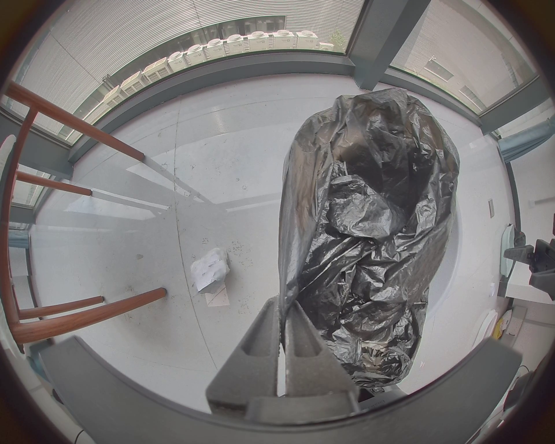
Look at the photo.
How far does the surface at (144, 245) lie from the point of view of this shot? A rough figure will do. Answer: around 34 cm
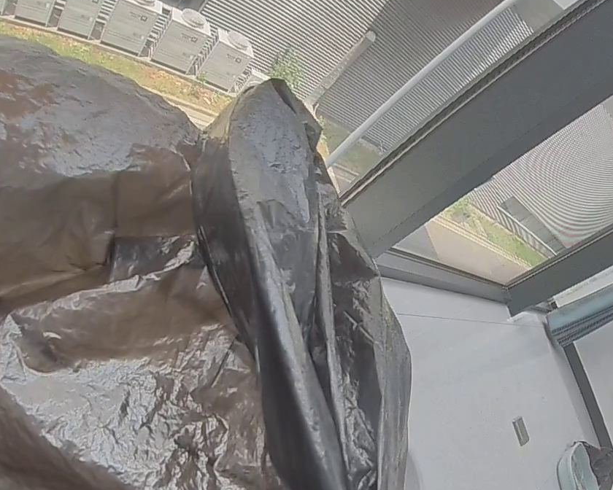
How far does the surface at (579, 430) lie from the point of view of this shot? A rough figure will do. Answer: around 182 cm
